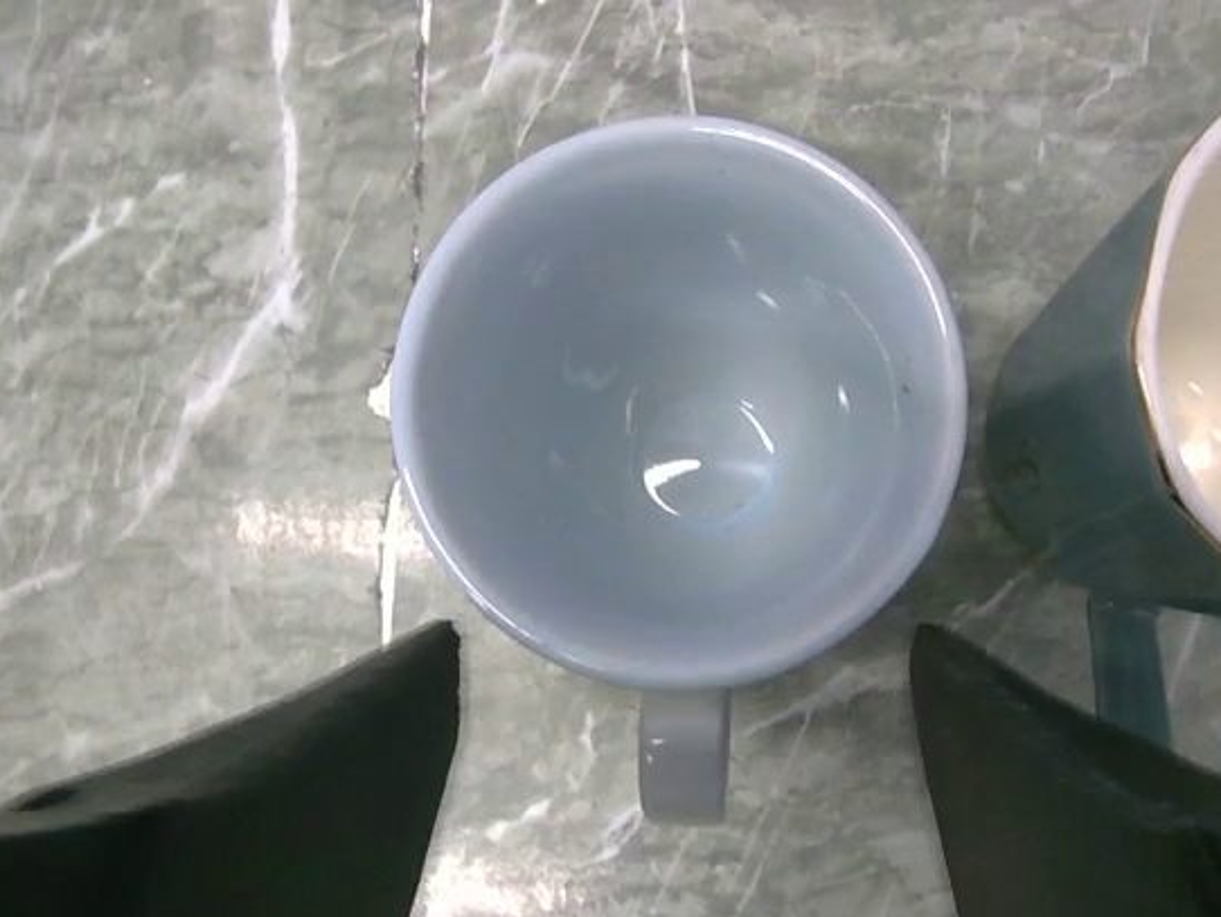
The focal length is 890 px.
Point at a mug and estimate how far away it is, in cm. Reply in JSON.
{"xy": [1201, 433], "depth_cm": 21.3}
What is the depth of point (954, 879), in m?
0.125
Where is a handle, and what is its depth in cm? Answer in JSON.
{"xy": [681, 722], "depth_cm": 13.8}
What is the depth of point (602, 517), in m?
0.164
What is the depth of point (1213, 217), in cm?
14.2
